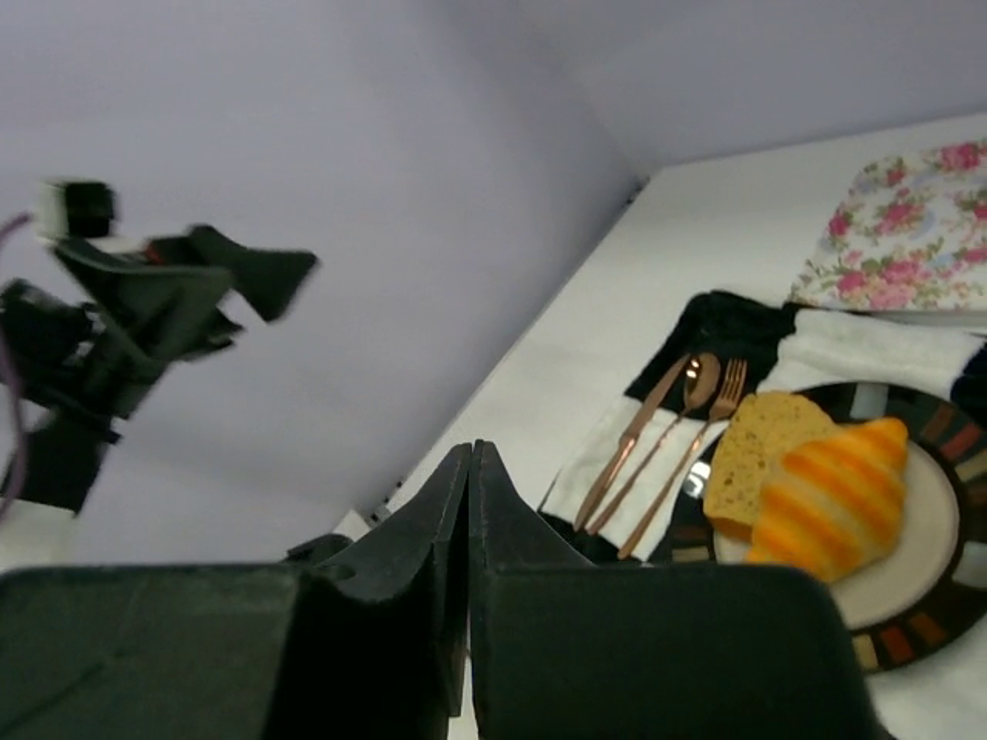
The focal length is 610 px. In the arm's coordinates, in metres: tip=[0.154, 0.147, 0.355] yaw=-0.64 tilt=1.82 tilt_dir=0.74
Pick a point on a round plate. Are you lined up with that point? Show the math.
Round plate: at (916, 600)
Spot straight below the gripper: below the picture
Offset right in the picture ≈ 0.071 m
Offset up in the picture ≈ 0.109 m
Picture right, in the arm's axes = (cos(yaw), sin(yaw)) = (cos(-0.64), sin(-0.64)) = (0.802, -0.597)
Picture up, in the arm's axes = (-sin(yaw), cos(yaw)) = (0.597, 0.802)
Move = offset right · picture right + offset up · picture up = 0.071 · (0.802, -0.597) + 0.109 · (0.597, 0.802) = (0.122, 0.045) m
Goal = tip + move = (0.154, 0.147) + (0.122, 0.045) = (0.276, 0.192) m
Length of the move = √(0.122² + 0.045²) = 0.130 m
Lined up (within 0.02 m)? 0.130 ≥ 0.02, so no
